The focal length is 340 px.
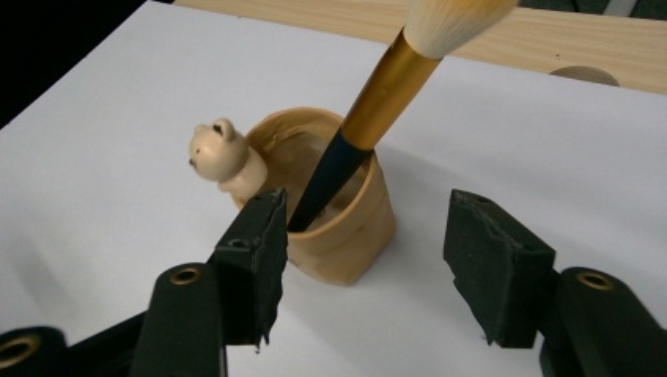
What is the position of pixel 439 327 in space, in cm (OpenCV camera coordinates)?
(5.6, 7.3, 17.7)

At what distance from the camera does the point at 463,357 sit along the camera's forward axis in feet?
0.550

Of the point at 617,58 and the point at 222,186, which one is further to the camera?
the point at 617,58

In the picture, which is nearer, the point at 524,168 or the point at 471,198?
the point at 471,198

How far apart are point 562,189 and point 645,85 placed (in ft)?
0.391

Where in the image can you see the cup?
(335,212)

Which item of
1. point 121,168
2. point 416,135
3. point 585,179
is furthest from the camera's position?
point 121,168

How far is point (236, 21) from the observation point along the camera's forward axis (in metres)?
0.394

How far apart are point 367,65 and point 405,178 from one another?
0.118m

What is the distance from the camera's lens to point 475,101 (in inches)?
9.54

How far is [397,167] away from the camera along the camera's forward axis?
9.22 inches

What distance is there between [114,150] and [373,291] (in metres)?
0.302

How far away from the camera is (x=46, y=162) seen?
37.0cm

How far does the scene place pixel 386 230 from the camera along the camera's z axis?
0.187m

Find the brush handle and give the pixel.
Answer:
(370, 118)

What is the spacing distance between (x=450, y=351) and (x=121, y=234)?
0.262m

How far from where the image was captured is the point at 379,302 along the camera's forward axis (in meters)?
0.192

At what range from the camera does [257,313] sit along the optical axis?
7.2cm

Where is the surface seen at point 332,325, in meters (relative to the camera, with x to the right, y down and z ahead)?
(0.000, 0.078, 0.194)
